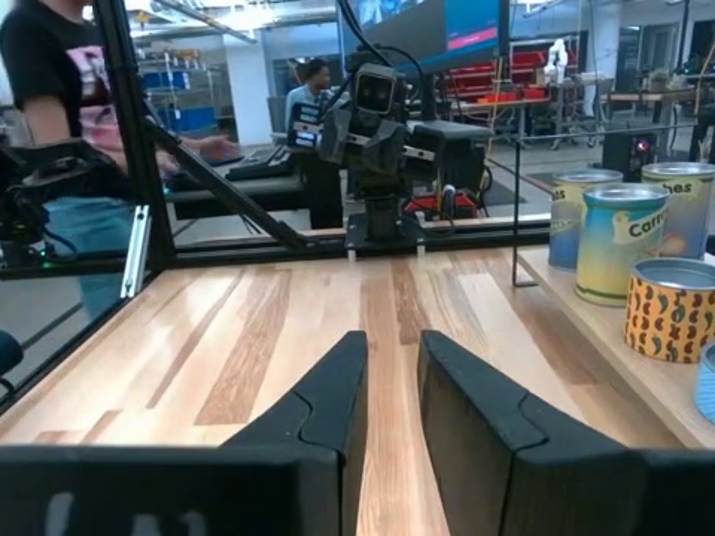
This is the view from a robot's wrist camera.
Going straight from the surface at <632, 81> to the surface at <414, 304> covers 417.2 cm.
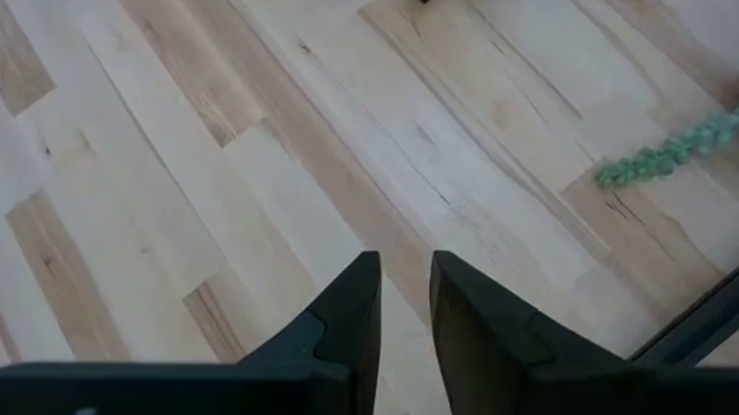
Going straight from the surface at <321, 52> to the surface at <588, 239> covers 24.9 cm.
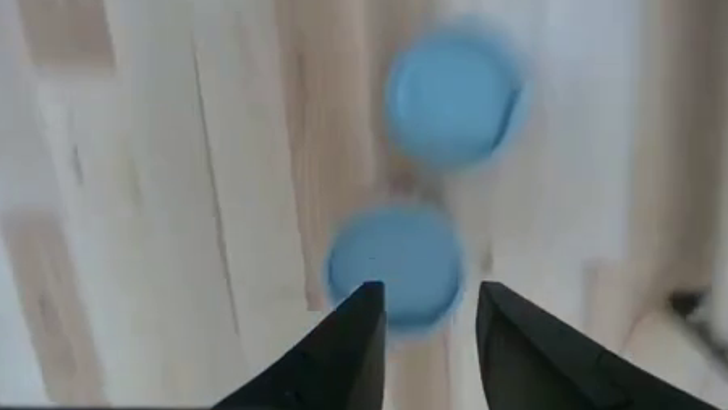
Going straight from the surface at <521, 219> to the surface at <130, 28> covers 22.9 cm.
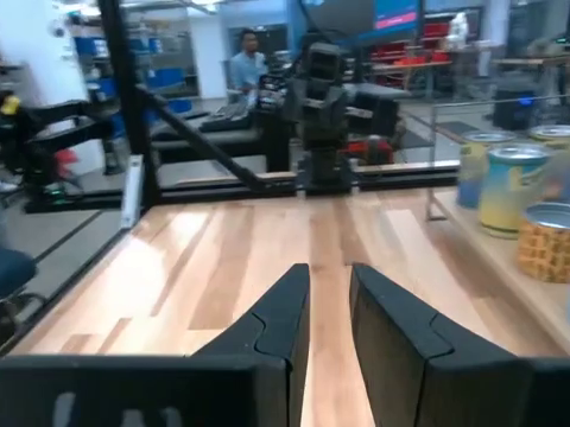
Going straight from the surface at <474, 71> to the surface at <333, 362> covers 434.8 cm.
